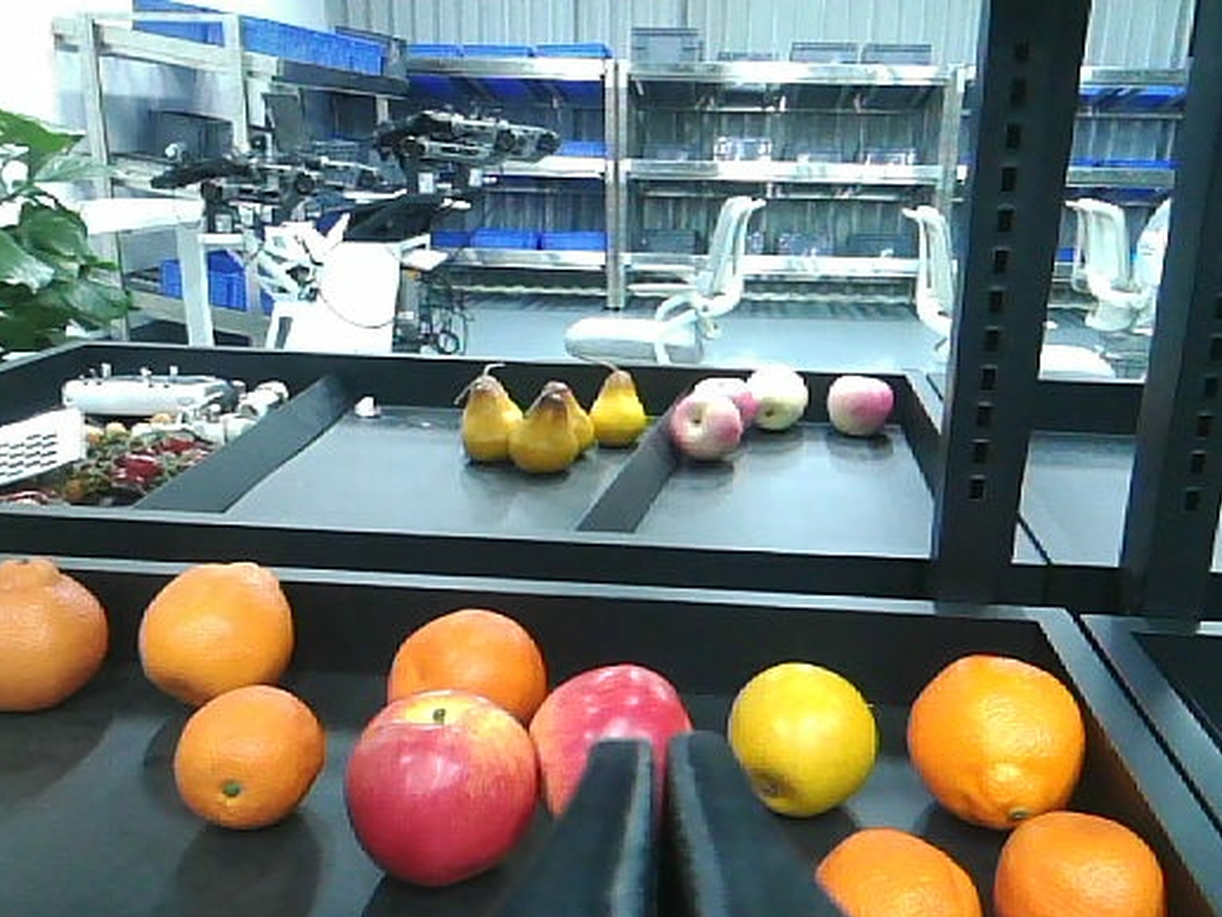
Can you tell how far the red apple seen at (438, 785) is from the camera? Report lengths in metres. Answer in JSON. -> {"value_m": 0.558}
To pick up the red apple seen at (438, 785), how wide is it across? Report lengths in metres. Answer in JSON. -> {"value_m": 0.092}
